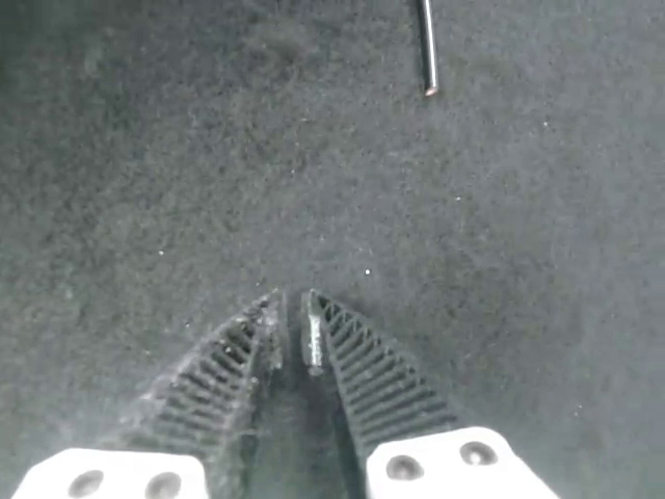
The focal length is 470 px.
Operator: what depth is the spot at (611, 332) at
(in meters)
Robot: 0.172 m.
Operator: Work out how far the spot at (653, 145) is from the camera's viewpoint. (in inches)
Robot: 7.1 in.
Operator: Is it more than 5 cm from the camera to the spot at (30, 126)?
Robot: Yes.
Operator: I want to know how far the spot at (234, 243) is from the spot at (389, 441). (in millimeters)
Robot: 72 mm.
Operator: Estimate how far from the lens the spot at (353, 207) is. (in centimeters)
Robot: 14.5 cm.
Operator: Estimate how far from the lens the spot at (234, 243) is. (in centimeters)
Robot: 13.5 cm.
